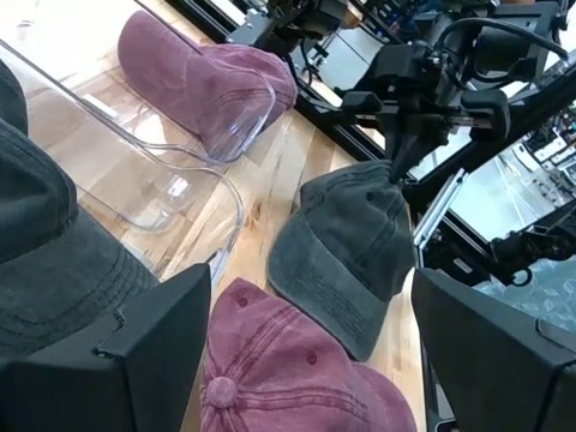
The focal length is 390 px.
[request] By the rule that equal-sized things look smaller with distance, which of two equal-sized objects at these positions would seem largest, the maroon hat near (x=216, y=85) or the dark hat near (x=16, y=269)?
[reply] the dark hat
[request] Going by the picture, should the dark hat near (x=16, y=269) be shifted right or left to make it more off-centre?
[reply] left
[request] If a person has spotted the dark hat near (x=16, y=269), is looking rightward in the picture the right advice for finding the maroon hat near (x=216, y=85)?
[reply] yes
